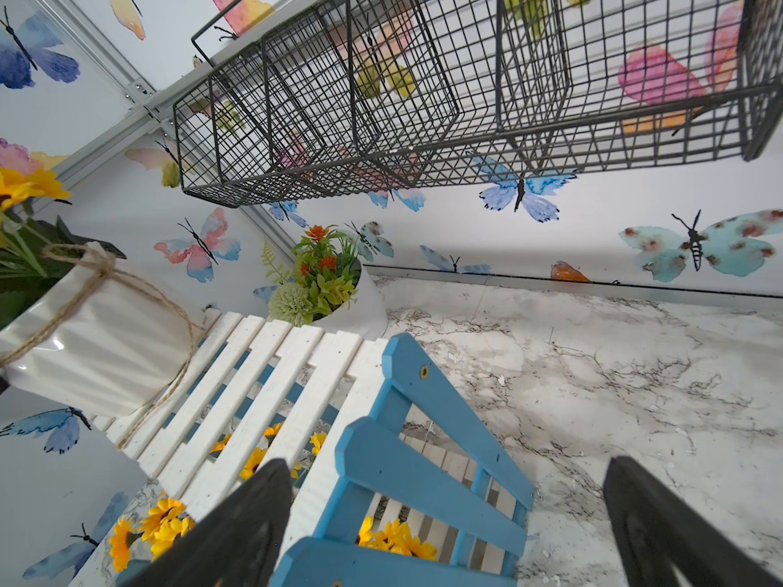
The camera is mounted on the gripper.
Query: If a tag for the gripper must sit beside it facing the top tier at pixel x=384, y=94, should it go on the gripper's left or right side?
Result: left
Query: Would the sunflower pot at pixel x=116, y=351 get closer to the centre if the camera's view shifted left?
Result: yes
